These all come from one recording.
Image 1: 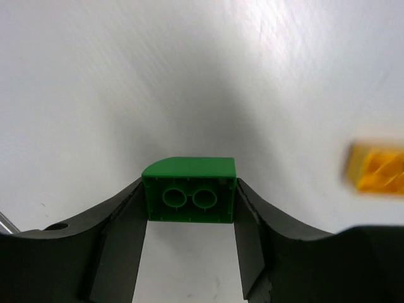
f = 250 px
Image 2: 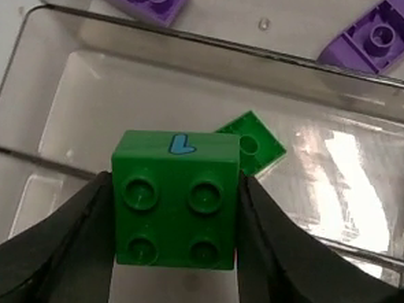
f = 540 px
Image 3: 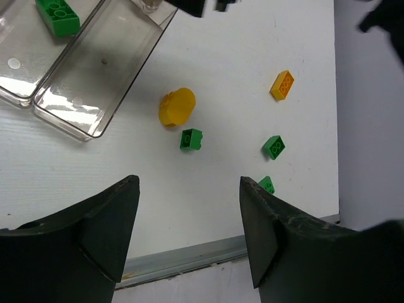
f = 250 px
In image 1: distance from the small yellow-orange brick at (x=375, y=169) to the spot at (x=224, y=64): 12.1 cm
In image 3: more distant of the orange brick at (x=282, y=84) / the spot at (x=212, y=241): the orange brick at (x=282, y=84)
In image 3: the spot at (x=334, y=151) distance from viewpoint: 70.6 cm
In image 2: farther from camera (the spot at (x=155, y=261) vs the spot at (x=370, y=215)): the spot at (x=370, y=215)
